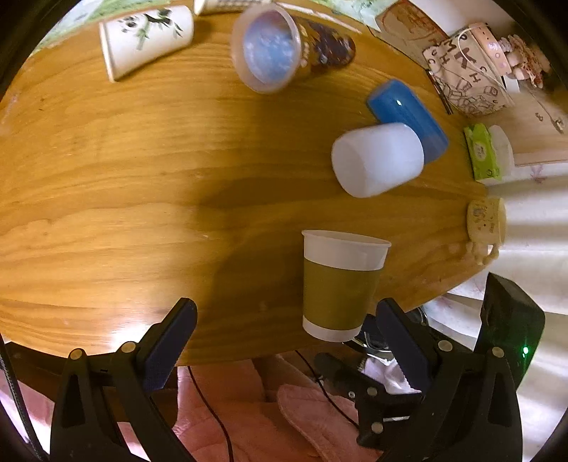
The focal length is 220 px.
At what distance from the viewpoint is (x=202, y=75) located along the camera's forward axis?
162mm

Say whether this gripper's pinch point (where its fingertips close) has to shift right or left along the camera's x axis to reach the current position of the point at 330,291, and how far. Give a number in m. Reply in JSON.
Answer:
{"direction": "right", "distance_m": 0.033}

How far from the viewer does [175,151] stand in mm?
161

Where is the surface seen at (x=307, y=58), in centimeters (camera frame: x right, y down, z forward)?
(2.0, -15.0, 13.5)

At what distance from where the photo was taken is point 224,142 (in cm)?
17.5

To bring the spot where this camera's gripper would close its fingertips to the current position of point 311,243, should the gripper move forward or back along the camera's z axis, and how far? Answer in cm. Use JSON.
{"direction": "forward", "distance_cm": 2.3}

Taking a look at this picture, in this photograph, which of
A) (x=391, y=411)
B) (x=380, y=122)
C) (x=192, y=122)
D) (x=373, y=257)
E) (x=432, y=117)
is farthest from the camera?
(x=380, y=122)

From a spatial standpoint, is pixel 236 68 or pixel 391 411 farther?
pixel 236 68

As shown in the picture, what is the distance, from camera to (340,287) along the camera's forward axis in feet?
0.477

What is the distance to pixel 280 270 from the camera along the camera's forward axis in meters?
0.197

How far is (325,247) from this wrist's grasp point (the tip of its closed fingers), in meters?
0.042

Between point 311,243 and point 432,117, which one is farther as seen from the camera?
point 432,117

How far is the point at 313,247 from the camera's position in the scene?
15.1 centimetres

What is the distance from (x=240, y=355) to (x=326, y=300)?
10.4 cm

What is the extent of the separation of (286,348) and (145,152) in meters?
0.228

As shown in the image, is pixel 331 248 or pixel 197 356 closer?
pixel 331 248

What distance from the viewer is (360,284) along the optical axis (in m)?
0.144

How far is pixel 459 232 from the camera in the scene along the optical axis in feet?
1.032

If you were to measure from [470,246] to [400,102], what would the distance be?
350 millimetres

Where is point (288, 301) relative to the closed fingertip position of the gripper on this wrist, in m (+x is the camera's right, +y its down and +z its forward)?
(0.004, 0.025, 0.070)

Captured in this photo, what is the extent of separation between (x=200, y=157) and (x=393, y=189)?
0.222 meters

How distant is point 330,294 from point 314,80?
0.755 ft

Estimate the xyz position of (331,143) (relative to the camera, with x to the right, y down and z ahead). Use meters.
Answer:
(0.050, -0.101, 0.212)

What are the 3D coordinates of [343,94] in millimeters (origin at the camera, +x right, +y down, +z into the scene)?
(73, -175, 218)

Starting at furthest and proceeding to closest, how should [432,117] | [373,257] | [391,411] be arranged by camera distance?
[432,117]
[373,257]
[391,411]

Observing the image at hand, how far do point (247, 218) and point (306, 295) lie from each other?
81 mm

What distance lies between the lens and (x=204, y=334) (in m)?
0.174
